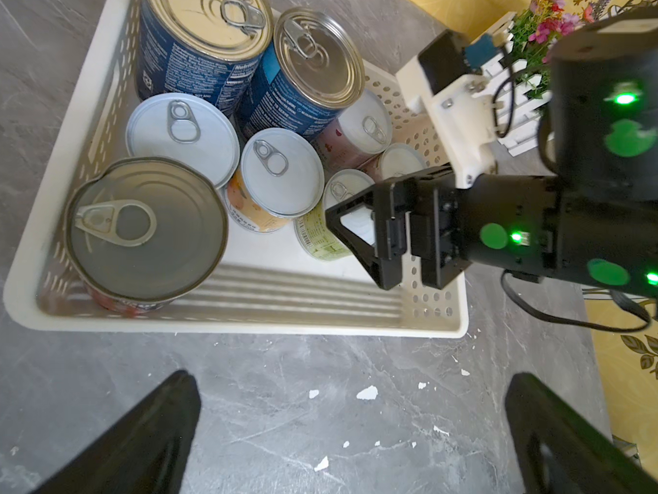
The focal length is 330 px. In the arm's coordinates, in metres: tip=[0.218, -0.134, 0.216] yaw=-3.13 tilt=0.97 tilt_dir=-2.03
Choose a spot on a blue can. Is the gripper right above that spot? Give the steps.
Blue can: pixel (307, 83)
Where the gripper would land: (198, 355)
Error right in the picture: about 0.031 m
Error up in the picture: about 0.187 m
Picture right, in the arm's axes = (cos(yaw), sin(yaw)) = (cos(-3.13), sin(-3.13)) = (-1.000, -0.012)
Picture up, in the arm's axes = (-sin(yaw), cos(yaw)) = (0.012, -1.000)
Move = error right * picture right + error up * picture up = 0.031 * (-1.000, -0.012) + 0.187 * (0.012, -1.000) = (-0.029, -0.187) m
Target = tip + move = (0.218, -0.134) + (-0.029, -0.187) = (0.189, -0.321) m
Length of the move = sqrt((-0.029)^2 + (-0.187)^2) = 0.189 m
Lined up (within 0.02 m)? 0.189 >= 0.02, so no
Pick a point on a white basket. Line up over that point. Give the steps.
White basket: pixel (278, 294)
Where the gripper would land: (198, 355)
Error right in the picture: about 0.064 m
Error up in the picture: about 0.048 m
Picture right, in the arm's axes = (cos(yaw), sin(yaw)) = (cos(-3.13), sin(-3.13)) = (-1.000, -0.012)
Picture up, in the arm's axes = (-sin(yaw), cos(yaw)) = (0.012, -1.000)
Move = error right * picture right + error up * picture up = 0.064 * (-1.000, -0.012) + 0.048 * (0.012, -1.000) = (-0.063, -0.049) m
Target = tip + move = (0.218, -0.134) + (-0.063, -0.049) = (0.155, -0.183) m
Length of the move = sqrt((-0.063)^2 + (-0.049)^2) = 0.080 m
Lined up before moving (within 0.02 m)? 0.080 >= 0.02, so no
